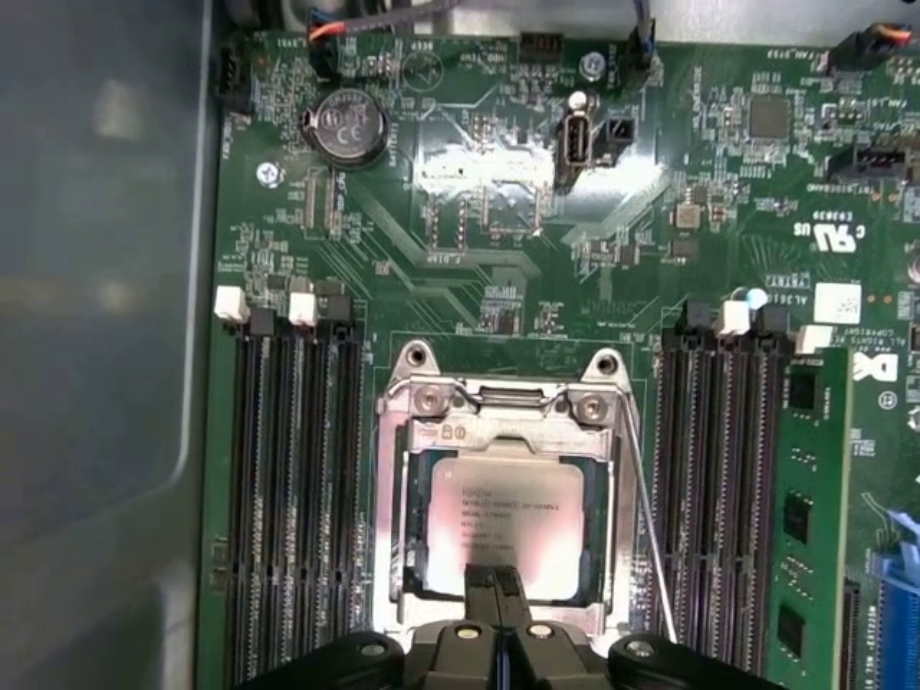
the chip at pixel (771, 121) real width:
1 cm
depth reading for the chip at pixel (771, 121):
17 cm
